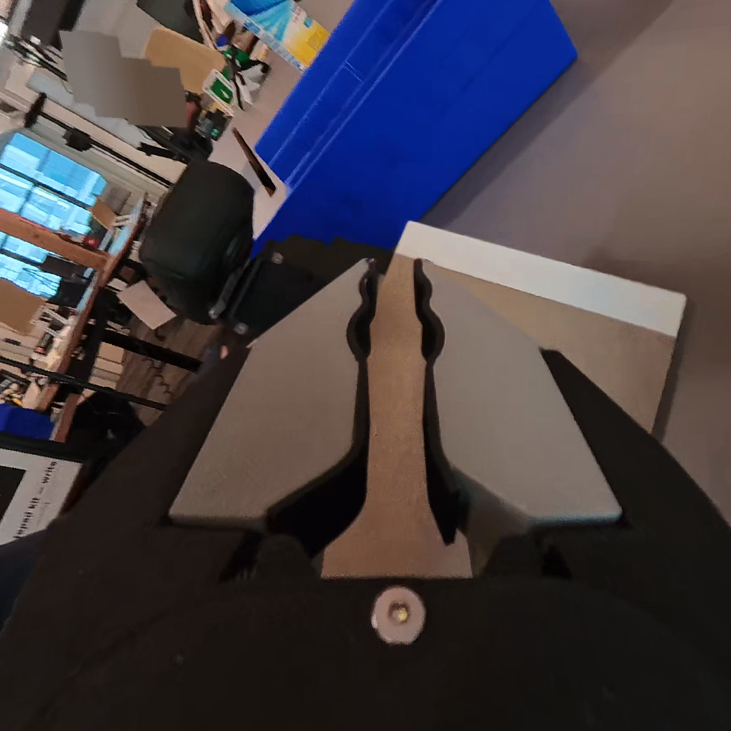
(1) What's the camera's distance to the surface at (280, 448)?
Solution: approx. 7.7 cm
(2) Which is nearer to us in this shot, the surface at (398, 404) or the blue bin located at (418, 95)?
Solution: the surface at (398, 404)
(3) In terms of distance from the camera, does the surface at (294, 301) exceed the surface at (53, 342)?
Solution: no
